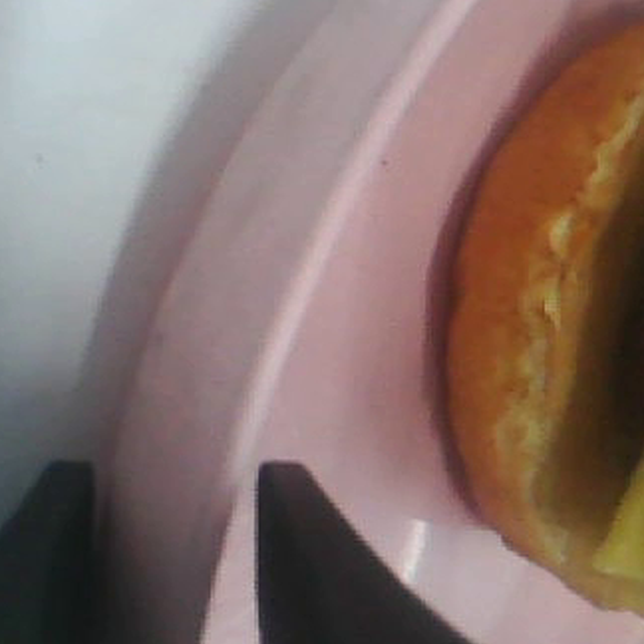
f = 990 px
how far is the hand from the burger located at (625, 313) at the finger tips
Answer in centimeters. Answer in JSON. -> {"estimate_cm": 7.4}
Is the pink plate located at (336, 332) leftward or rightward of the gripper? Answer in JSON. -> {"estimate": "right"}
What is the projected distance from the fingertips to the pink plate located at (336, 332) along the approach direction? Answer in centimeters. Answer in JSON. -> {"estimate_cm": 3.0}
